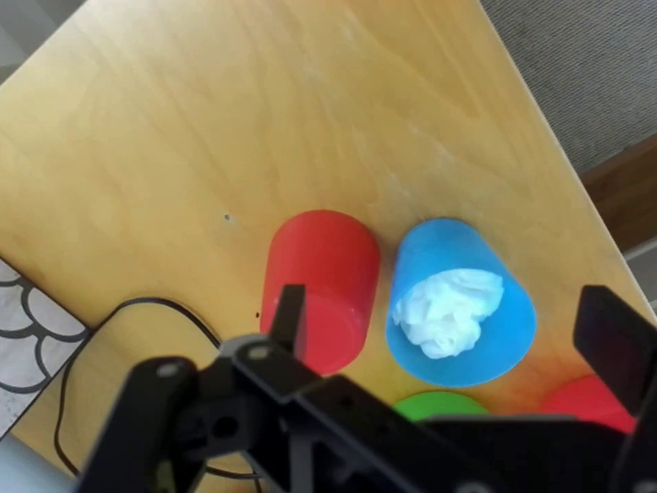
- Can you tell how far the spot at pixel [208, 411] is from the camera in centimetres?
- ~11.1 centimeters
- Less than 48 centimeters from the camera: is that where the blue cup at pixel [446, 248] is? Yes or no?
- yes
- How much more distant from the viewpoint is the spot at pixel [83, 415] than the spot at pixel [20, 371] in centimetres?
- ~10.1 centimeters
